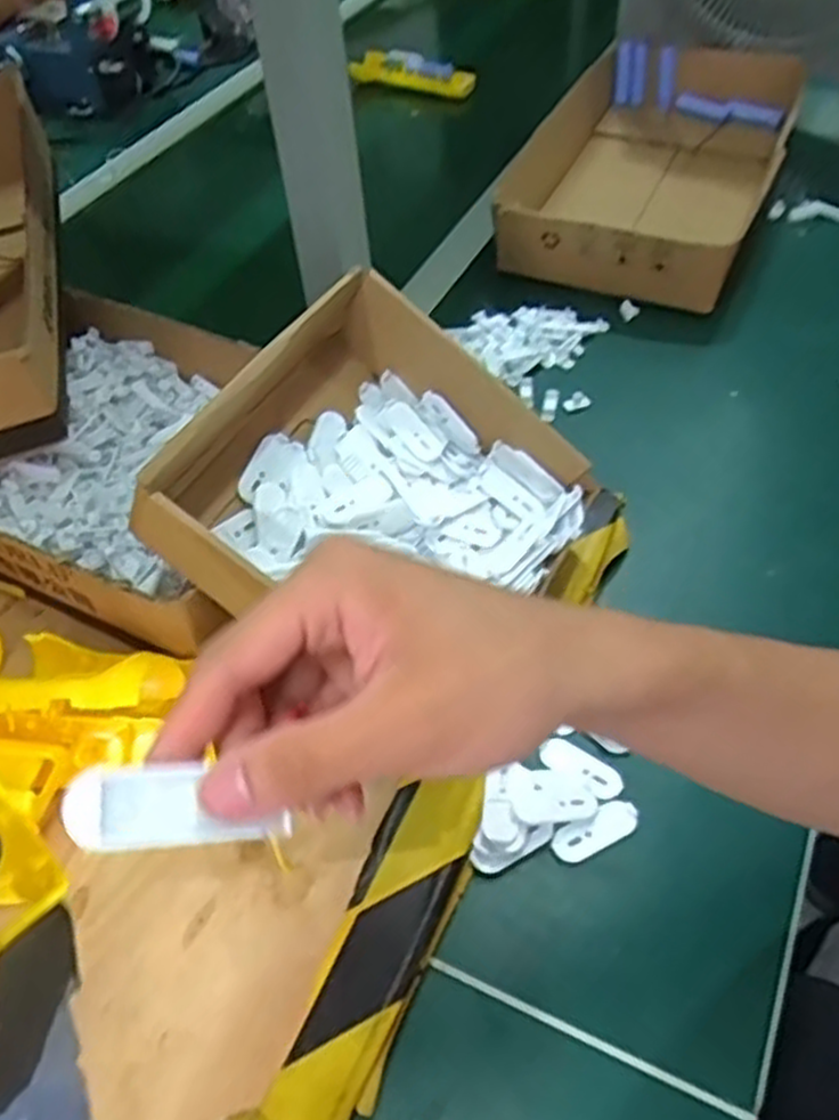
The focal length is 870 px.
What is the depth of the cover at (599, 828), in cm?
47.2
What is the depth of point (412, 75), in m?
1.137
